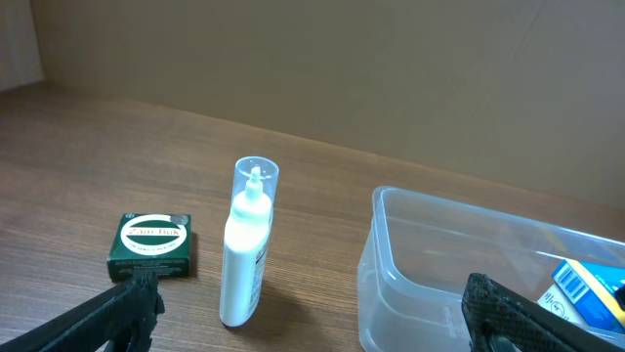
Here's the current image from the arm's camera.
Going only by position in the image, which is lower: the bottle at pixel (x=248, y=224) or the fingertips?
the fingertips

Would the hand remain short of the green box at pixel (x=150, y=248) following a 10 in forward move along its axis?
no

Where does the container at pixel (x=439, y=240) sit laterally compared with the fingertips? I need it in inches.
right: 5.2 in

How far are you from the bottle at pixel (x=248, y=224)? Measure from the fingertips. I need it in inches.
4.9 in

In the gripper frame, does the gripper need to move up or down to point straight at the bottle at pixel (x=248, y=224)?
down

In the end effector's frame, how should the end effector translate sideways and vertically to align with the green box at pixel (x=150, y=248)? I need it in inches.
left: 5.6 in / down: 4.2 in

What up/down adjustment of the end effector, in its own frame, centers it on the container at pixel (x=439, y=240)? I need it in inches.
down: 5.2 in

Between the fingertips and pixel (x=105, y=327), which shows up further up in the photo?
the fingertips

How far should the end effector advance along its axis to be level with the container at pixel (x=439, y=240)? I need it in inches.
7.7 in

